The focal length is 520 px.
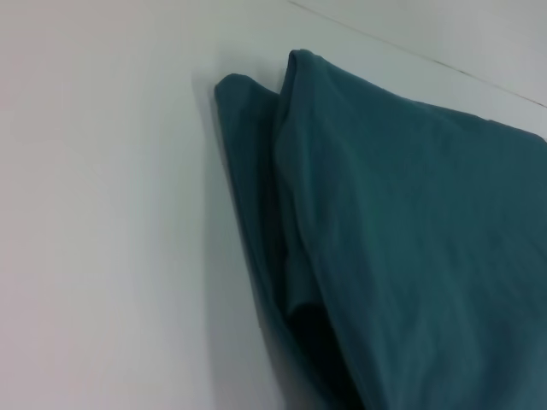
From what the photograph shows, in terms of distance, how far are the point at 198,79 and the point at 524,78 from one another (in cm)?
38.5

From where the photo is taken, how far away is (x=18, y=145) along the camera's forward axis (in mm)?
203

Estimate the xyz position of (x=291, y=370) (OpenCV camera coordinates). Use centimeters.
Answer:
(1.0, 6.8, 21.9)

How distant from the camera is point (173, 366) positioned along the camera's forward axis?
0.19 metres

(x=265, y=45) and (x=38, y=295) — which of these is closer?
(x=38, y=295)

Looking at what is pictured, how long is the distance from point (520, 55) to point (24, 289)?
54.5 cm

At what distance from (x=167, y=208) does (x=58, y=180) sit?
0.04 metres

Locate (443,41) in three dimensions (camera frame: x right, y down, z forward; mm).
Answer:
(155, -147, 464)

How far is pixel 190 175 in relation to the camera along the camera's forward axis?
240 millimetres

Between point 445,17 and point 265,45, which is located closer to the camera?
point 265,45

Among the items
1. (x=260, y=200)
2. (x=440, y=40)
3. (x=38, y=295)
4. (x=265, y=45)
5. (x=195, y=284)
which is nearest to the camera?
(x=38, y=295)

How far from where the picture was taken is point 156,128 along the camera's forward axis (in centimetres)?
24.3

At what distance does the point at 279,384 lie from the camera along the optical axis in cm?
21.4

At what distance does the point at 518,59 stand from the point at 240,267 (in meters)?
0.45

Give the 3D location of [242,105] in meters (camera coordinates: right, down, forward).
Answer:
(-0.014, -0.055, 0.280)

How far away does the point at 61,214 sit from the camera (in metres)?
0.20

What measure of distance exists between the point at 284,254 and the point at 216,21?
0.15m

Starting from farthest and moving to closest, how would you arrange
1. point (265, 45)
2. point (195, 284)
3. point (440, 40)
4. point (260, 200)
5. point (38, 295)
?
point (440, 40) > point (265, 45) > point (260, 200) > point (195, 284) > point (38, 295)

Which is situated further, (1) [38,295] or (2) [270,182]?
(2) [270,182]

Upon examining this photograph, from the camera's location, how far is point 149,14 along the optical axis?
280 mm

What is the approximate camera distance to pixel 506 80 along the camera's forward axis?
49.3 cm

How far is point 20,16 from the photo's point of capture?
0.23 meters

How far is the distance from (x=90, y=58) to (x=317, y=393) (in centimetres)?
18.2
